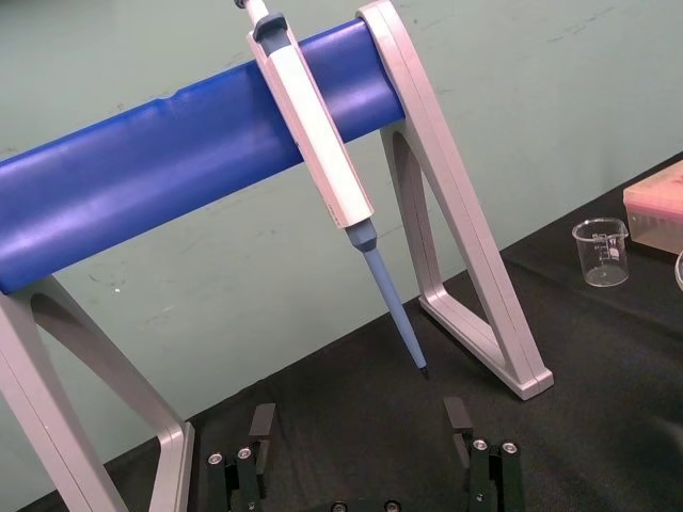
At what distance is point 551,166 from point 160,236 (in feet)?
2.269

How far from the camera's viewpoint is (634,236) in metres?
0.350

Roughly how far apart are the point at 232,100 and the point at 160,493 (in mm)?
294

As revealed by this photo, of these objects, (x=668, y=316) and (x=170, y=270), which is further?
(x=170, y=270)

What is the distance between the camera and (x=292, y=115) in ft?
0.763

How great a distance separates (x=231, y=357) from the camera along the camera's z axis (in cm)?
70.2

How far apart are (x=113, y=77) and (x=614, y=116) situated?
857 mm

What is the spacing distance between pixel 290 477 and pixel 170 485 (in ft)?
0.347

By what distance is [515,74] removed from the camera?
0.716 m

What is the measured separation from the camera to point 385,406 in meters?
0.318

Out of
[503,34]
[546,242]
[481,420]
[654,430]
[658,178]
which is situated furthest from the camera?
[503,34]

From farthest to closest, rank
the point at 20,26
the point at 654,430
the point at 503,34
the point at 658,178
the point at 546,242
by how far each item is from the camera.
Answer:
the point at 503,34, the point at 20,26, the point at 546,242, the point at 658,178, the point at 654,430

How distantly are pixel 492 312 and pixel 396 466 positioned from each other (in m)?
0.115

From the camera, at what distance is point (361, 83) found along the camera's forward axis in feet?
0.851

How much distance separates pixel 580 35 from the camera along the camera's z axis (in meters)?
0.728

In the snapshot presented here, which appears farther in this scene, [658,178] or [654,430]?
[658,178]

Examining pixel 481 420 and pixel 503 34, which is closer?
pixel 481 420

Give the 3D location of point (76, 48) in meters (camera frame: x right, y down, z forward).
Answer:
(-0.348, -0.269, 0.543)

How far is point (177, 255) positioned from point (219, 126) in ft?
1.383

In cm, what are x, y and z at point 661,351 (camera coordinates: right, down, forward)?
(19.5, 5.9, 25.9)

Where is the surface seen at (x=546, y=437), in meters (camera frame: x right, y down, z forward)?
(0.116, 0.105, 0.242)

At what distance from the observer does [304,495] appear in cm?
27.7

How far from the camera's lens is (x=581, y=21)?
0.720 m
